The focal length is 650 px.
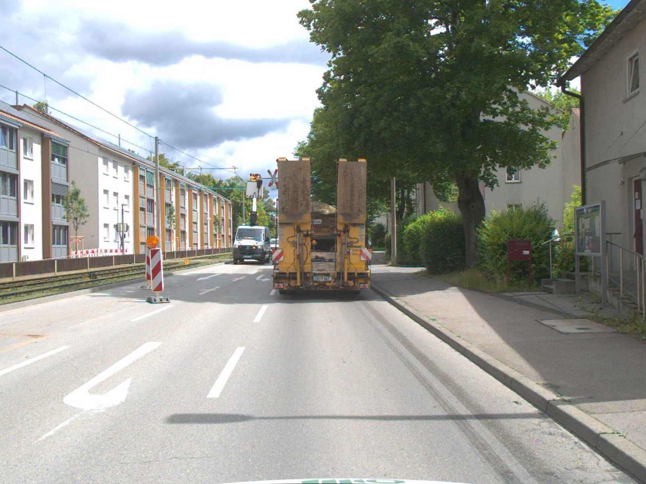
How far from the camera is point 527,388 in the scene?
656cm

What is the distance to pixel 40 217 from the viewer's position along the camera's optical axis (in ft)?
136

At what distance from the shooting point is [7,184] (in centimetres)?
3695

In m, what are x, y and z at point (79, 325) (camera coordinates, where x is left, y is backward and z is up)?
(4.44, -11.89, -1.46)

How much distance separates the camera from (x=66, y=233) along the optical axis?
4478 centimetres

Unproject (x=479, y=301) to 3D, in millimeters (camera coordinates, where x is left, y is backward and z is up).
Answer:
(-3506, -14641, -1269)

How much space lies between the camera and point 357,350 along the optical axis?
9.15 m

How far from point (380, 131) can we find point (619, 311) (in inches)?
393

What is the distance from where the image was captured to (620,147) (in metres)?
16.5

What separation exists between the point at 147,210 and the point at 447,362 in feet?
193

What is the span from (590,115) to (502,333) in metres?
11.4

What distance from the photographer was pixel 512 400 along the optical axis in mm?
6355

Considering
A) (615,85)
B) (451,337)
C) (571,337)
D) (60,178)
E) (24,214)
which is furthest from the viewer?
(60,178)

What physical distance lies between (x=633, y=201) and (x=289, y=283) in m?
8.62

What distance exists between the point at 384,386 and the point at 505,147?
15.3 metres

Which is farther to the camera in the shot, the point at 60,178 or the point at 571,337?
the point at 60,178

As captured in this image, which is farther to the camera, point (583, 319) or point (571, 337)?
point (583, 319)

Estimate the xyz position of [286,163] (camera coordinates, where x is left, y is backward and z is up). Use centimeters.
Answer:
(92, -1615, 185)

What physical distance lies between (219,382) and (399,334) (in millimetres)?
4443

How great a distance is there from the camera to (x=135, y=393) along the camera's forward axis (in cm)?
658

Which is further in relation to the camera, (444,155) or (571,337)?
(444,155)

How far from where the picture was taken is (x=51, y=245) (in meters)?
42.1

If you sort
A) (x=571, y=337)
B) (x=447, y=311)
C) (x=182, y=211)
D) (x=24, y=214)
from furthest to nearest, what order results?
(x=182, y=211), (x=24, y=214), (x=447, y=311), (x=571, y=337)
